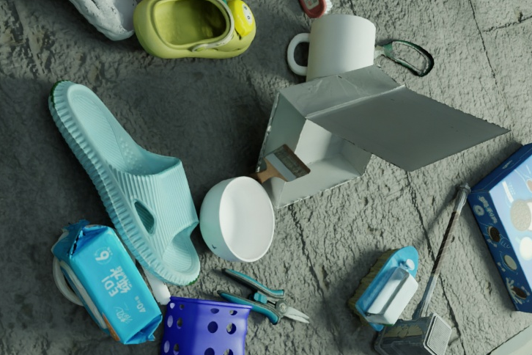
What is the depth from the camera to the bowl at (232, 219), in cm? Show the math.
Edge pixels: (236, 176), (236, 262)
Physical size across the view: about 10.6 cm
Size in the image = 262 - 176 = 86 px
Focal length: about 670 px
Depth = focal length * physical size / size in the image = 670 * 10.6 / 86 = 82.6 cm
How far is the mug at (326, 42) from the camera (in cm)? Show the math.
Edge pixels: (285, 55), (376, 34)
Physical size across the view: about 13.0 cm
Size in the image = sqrt((376 - 285)^2 + (55 - 34)^2) = 93 px
Depth = focal length * physical size / size in the image = 670 * 13.0 / 93 = 93.7 cm
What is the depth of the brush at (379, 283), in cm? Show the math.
Edge pixels: (416, 250), (362, 320)
Physical size across the view: about 12.7 cm
Size in the image = sqrt((416 - 362)^2 + (320 - 250)^2) = 88 px
Depth = focal length * physical size / size in the image = 670 * 12.7 / 88 = 96.7 cm
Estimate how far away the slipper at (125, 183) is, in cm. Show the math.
Edge pixels: (70, 81), (187, 285)
Physical size across the view: about 26.5 cm
Size in the image = sqrt((187 - 70)^2 + (285 - 81)^2) = 235 px
Depth = focal length * physical size / size in the image = 670 * 26.5 / 235 = 75.6 cm
